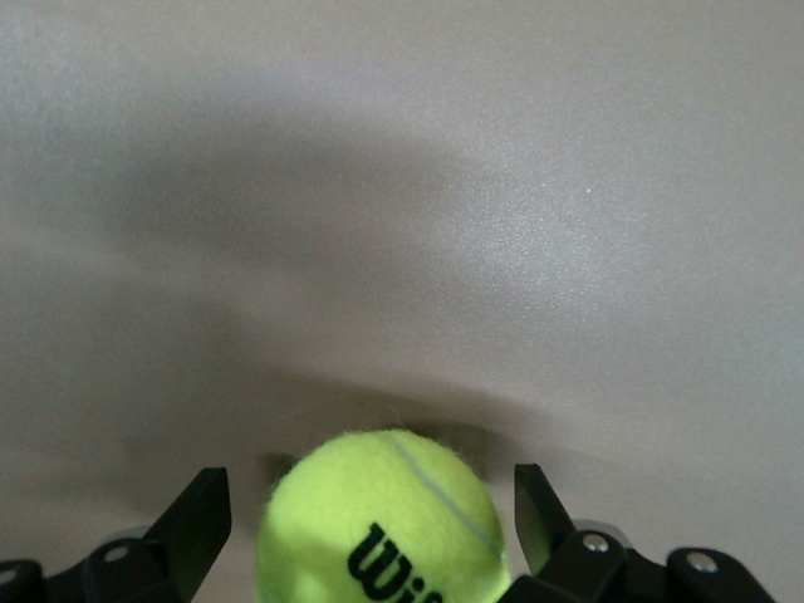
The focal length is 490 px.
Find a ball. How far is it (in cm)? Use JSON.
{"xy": [378, 518], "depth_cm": 11.2}
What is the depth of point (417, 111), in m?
0.145
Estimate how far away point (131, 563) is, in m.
0.102
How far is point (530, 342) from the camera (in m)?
0.160
